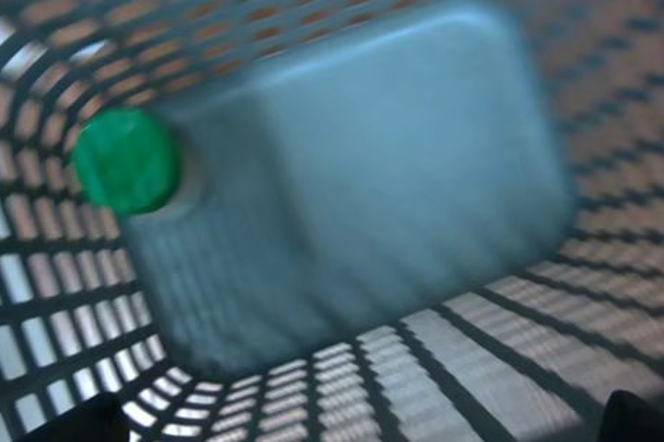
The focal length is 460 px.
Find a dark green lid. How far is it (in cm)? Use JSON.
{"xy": [127, 161], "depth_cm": 29.4}
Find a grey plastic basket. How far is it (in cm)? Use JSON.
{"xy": [409, 415], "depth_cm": 21.8}
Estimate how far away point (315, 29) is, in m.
0.348
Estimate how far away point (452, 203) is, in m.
0.383
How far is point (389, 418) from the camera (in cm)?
22.2
